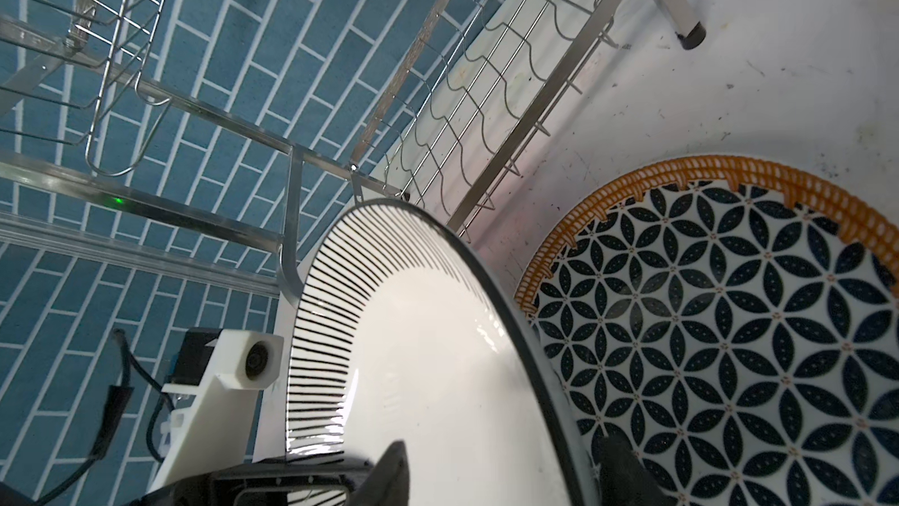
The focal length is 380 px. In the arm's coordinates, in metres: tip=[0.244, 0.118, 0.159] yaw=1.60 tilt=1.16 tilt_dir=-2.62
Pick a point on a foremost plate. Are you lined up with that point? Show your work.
Foremost plate: at (743, 343)
Going straight down, the gripper lands at: (713, 452)
Error right in the image ≈ 0.024 m
Error up in the image ≈ 0.043 m
Image right, in the arm's axes = (cos(yaw), sin(yaw)) = (cos(1.60), sin(1.60)) = (-0.029, 1.000)
Image up, in the arm's axes = (-sin(yaw), cos(yaw)) = (-1.000, -0.029)
Move = error right × image right + error up × image up = 0.024 × (-0.029, 1.000) + 0.043 × (-1.000, -0.029) = (-0.044, 0.023) m
Target = tip + move = (0.244, 0.118) + (-0.044, 0.023) = (0.200, 0.141) m
Distance to move = √((-0.044)² + 0.023²) = 0.050 m
Lined up (within 0.02 m)? 0.050 ≥ 0.02, so no
